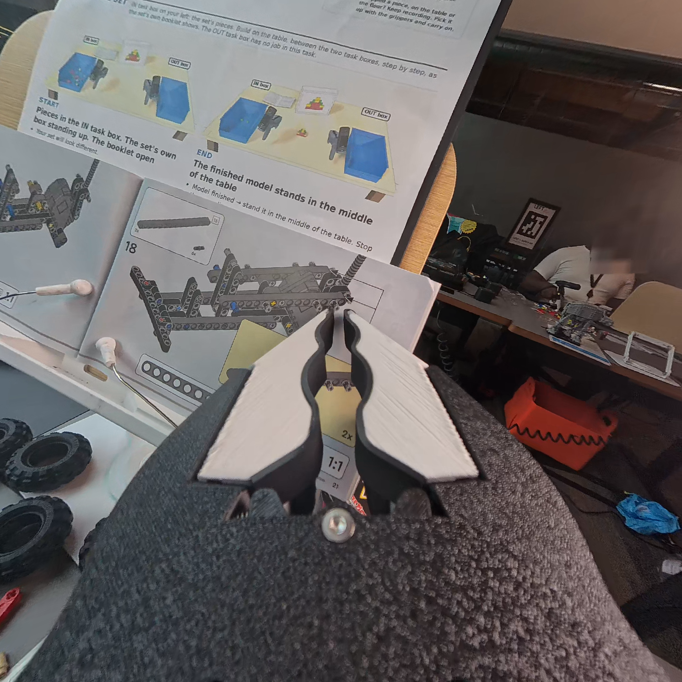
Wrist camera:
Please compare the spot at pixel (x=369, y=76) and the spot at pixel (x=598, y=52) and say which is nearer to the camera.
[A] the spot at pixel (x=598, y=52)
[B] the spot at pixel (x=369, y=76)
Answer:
B
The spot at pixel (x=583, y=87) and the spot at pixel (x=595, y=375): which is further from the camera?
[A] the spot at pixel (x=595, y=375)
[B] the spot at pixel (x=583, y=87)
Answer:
B
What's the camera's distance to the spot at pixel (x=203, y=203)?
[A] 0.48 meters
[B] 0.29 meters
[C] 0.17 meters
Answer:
C
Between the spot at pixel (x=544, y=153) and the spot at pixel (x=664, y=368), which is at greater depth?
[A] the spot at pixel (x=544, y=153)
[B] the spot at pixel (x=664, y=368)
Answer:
A
